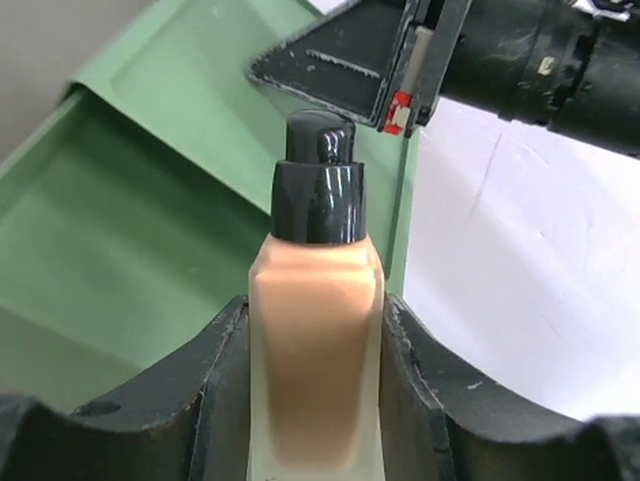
[request] Work out how far the black cap seen at (x=319, y=202) is from the camera's viewpoint. In millimetres, please. Digits only.
[reply] 129
[request] Find the real distance, not the image one, between the spot at (x=217, y=153) and the spot at (x=343, y=220). In millimetres, please. Digits only.
[reply] 137
[request] what depth is the spot at (x=164, y=241) at
In millimetres, please. Digits only.
[reply] 280
[request] Give me the depth of the spot at (x=373, y=82). In millimetres, please. Digits only.
[reply] 263
[request] If I'm looking through this camera, how far away is the spot at (x=217, y=153) in millimetres? Digits only.
[reply] 251
[request] Could you estimate how far the spot at (x=343, y=220) is from the camera in millimetres? Digits only.
[reply] 131
[request] If I'm looking through this camera, how far away is the spot at (x=33, y=331) in millimetres? Digits only.
[reply] 188
[request] Determine the additional camera distance of the spot at (x=230, y=94) over the spot at (x=386, y=412). In millimetres, please. Digits only.
[reply] 161
